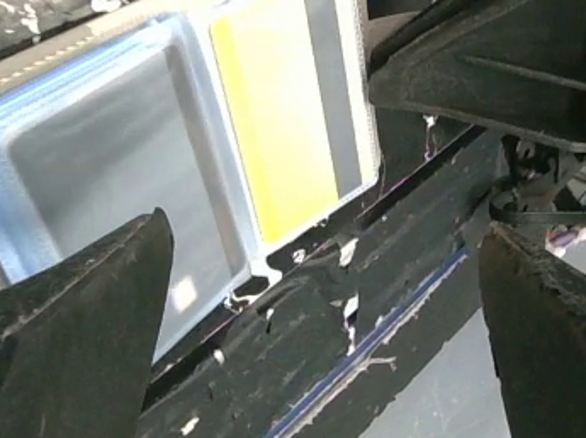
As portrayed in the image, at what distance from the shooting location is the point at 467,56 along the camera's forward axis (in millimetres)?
219

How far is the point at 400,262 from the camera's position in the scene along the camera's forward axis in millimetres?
331

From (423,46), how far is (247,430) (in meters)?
0.175

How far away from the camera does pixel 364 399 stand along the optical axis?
1.137 ft

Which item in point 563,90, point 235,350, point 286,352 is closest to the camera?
point 563,90

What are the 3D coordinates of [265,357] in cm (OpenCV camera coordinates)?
(-1.1, 5.6, 28.3)

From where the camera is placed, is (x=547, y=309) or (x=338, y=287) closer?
(x=547, y=309)

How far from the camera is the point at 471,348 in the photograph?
16.61 inches

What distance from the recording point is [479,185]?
35.9cm

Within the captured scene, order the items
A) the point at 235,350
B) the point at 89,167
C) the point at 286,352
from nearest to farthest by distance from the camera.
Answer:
the point at 89,167 < the point at 235,350 < the point at 286,352

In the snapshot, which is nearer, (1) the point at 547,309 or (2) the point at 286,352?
(1) the point at 547,309

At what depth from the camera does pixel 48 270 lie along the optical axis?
0.113 metres

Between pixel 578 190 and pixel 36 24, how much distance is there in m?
0.376

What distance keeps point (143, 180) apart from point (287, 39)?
0.209 feet

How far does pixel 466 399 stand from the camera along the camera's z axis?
44.8cm

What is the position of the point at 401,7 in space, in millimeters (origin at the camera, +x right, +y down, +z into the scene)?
(44, -84, 258)

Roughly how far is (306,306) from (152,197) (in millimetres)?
117

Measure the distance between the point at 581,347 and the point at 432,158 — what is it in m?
0.239

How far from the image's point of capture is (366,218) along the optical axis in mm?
297

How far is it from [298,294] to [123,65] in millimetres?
139

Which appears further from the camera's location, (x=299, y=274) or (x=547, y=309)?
(x=299, y=274)

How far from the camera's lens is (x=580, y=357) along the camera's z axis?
0.088 meters

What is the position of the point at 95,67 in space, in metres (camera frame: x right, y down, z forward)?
(-0.049, -0.038, 0.167)
